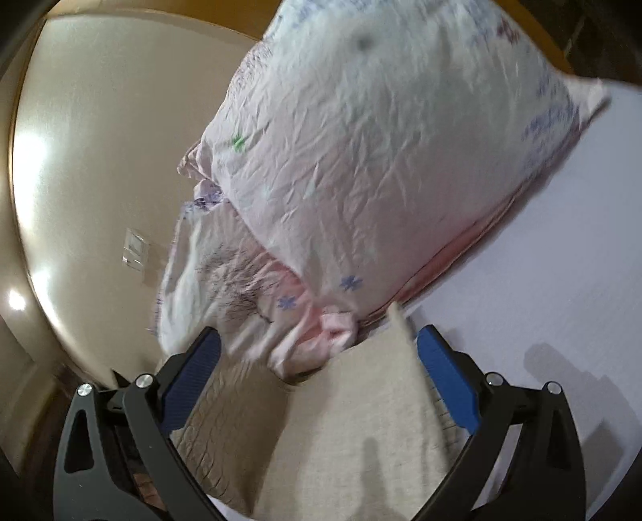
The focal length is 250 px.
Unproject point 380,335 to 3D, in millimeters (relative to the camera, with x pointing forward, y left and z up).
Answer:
(281, -78, -83)

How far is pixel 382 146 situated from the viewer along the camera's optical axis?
0.561ft

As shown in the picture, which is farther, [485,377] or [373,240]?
[373,240]

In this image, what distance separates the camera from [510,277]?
16.3 cm

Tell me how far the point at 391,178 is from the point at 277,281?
0.23 meters

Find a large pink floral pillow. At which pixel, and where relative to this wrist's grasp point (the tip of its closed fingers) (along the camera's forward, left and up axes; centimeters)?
(381, 160), offset (4.9, -5.1, 11.9)

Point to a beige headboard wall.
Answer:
[100,140]

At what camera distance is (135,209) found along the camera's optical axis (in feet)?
1.67

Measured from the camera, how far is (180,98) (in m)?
0.38

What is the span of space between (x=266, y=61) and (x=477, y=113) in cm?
19.2

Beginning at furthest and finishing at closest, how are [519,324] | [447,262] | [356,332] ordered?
[356,332], [447,262], [519,324]

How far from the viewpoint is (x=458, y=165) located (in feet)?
0.55

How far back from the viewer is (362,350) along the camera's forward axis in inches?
11.48

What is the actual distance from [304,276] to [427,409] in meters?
0.20

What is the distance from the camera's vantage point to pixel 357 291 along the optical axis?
0.908ft

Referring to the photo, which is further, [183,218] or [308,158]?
[183,218]

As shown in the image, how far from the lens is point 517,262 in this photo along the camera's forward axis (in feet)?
0.54

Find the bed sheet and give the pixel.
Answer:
(562, 281)

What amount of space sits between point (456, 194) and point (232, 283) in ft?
1.03

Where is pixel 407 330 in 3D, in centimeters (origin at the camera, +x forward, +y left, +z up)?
(23.9, -9.5, -6.7)
